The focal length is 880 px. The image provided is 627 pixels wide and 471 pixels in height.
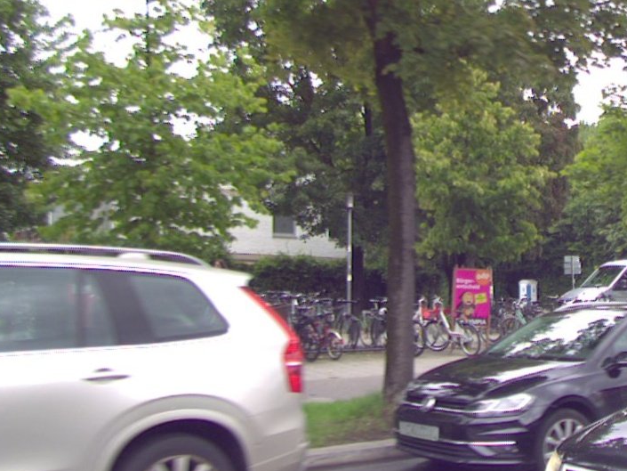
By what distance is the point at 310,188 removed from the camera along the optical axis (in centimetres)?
2723

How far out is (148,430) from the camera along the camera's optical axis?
209 inches

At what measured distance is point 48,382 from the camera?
4801 millimetres

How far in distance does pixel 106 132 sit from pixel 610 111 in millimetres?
8556

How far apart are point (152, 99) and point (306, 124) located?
13.9m

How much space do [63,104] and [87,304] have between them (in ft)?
35.7

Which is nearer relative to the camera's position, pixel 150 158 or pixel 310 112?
pixel 150 158

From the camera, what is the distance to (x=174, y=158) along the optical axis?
15426 mm

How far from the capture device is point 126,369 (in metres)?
4.96

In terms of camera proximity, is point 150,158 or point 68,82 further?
point 150,158

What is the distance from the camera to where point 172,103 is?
14.8 metres

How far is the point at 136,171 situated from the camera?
14.3 m

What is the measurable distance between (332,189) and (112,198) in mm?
12541

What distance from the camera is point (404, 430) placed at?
7.42 metres

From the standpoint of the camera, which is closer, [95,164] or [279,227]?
[95,164]

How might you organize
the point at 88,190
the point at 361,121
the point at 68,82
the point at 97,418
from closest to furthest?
the point at 97,418 < the point at 68,82 < the point at 88,190 < the point at 361,121

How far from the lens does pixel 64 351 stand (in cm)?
490

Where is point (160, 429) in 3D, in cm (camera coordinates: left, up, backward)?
(87, -109, -531)

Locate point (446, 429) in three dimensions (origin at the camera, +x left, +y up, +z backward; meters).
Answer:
(-1.07, -1.51, -7.00)

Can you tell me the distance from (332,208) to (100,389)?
22805mm

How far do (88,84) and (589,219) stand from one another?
176 ft

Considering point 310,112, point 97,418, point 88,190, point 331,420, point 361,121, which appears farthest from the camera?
point 361,121

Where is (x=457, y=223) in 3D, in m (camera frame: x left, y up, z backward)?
(-3.12, 0.24, -18.82)
